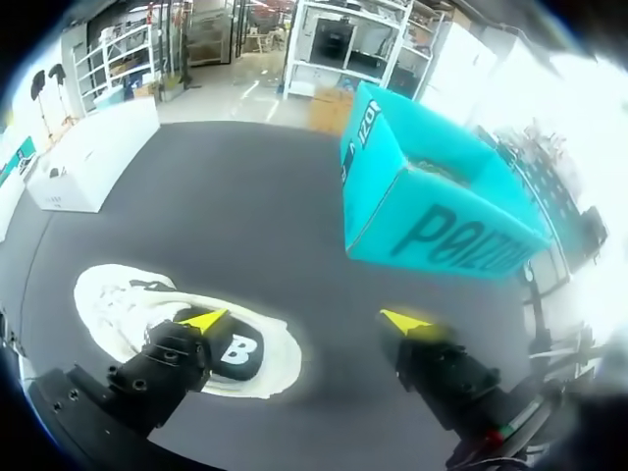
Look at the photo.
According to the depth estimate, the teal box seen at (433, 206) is 17.7 centimeters from the camera.
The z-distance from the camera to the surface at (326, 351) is 20.8 centimeters.
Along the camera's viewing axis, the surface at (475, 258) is 24.4 centimeters out.
